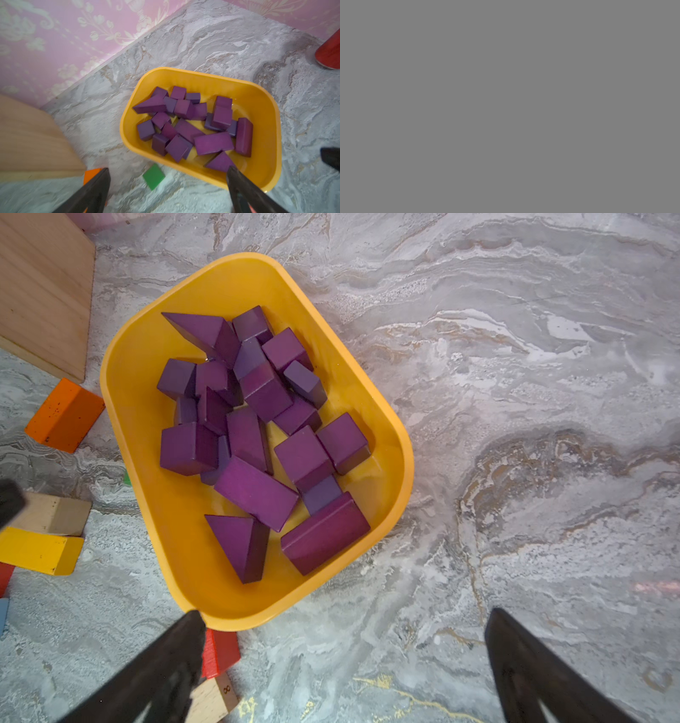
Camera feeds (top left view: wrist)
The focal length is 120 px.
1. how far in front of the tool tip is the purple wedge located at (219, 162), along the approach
7.1 cm
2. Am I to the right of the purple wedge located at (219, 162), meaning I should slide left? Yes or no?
no
